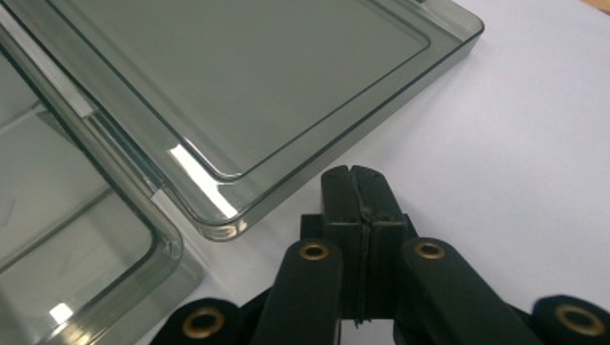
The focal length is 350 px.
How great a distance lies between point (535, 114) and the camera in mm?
134

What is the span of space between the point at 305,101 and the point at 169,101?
5.2 cm

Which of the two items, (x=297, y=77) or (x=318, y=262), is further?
(x=297, y=77)

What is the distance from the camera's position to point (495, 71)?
144mm

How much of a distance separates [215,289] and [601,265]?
12.3cm

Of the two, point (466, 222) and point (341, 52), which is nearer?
point (466, 222)

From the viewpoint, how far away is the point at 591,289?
0.104 metres

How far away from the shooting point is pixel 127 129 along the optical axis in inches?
5.12

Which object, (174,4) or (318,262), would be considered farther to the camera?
(174,4)

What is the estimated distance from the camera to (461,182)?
0.400 feet

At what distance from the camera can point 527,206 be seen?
0.117 meters

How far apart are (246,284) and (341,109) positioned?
0.230 feet

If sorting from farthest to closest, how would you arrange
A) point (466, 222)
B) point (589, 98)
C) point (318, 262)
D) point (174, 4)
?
point (174, 4)
point (589, 98)
point (466, 222)
point (318, 262)

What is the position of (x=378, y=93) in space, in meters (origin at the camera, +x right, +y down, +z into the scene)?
(0.028, -0.030, 0.134)

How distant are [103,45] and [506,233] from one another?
17.1 cm

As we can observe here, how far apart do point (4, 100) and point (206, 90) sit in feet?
0.257

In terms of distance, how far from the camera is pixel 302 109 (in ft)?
0.432

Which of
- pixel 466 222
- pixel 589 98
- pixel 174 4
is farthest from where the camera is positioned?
pixel 174 4

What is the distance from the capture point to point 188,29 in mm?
152

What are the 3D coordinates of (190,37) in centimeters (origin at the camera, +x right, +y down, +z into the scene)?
(-4.8, -5.7, 15.0)

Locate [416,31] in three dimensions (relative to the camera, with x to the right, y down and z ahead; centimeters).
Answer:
(4.8, -6.1, 14.7)

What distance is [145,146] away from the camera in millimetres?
126

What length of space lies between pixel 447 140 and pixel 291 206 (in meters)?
0.066
